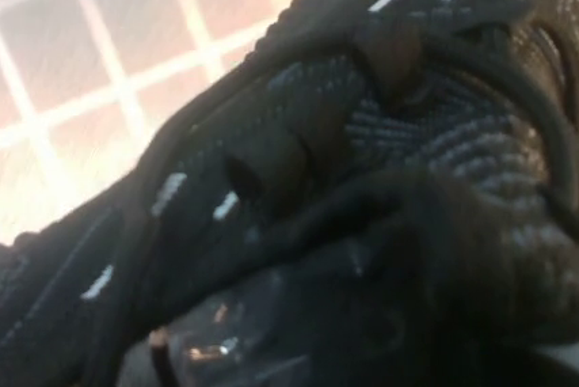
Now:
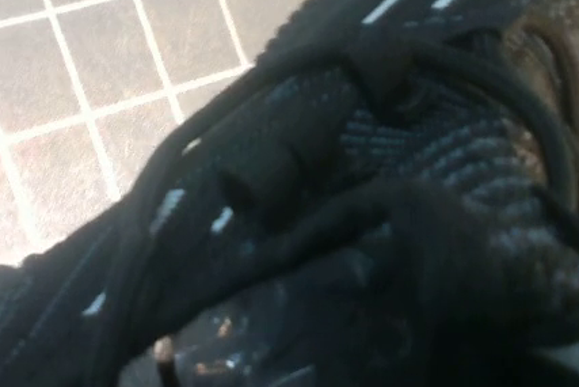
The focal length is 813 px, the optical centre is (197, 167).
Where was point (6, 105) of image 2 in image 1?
out of view
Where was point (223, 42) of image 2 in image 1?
out of view
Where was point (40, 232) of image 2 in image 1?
[121, 70]
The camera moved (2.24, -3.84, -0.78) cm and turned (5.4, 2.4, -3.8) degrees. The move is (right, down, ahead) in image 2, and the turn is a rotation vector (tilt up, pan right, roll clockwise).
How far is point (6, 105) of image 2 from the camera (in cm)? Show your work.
Same point in image 1: out of view, so can't triangulate
Estimated depth ≈ 34.4 cm
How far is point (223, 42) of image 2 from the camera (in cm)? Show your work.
Same point in image 1: out of view, so can't triangulate
Estimated depth ≈ 37.7 cm
